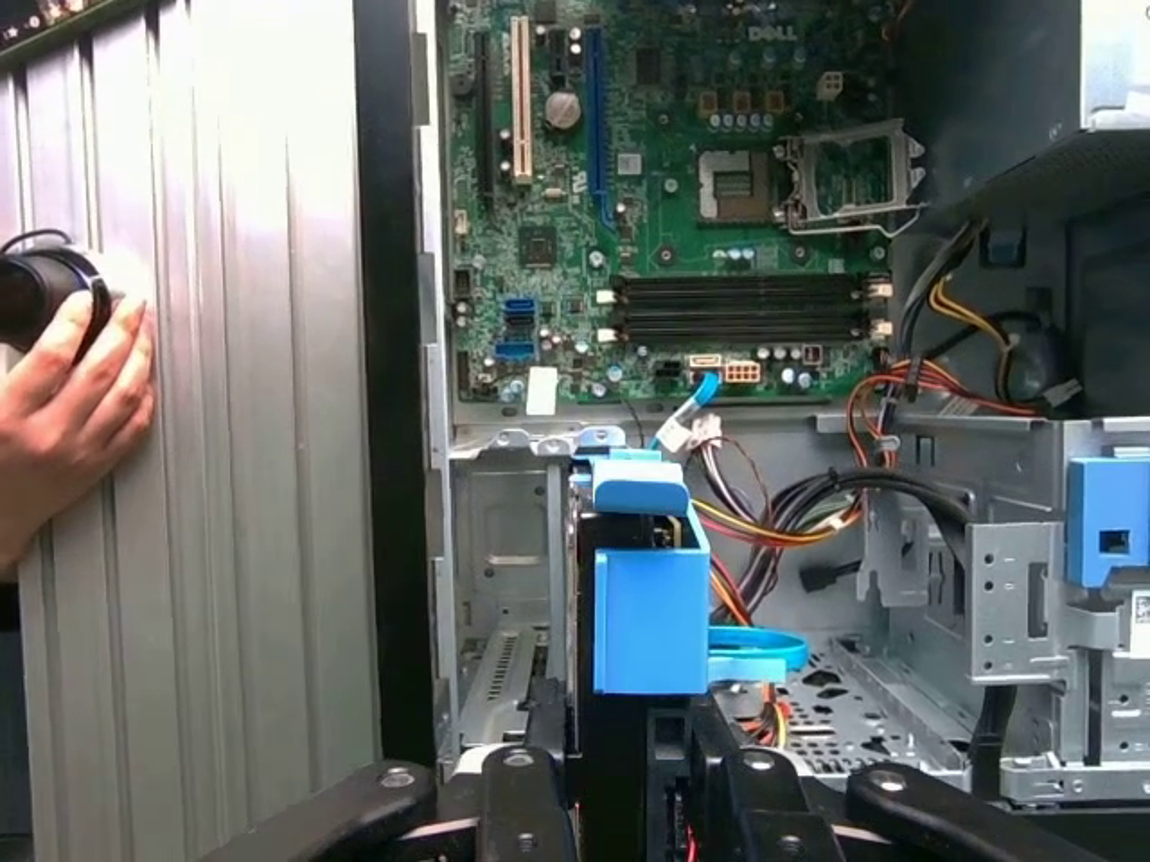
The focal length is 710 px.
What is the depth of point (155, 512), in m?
0.42
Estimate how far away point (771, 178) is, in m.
0.40
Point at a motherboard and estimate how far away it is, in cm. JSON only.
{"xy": [685, 178], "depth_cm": 39.8}
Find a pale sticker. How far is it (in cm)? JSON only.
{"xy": [541, 378], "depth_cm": 34.7}
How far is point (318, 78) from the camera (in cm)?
41.5
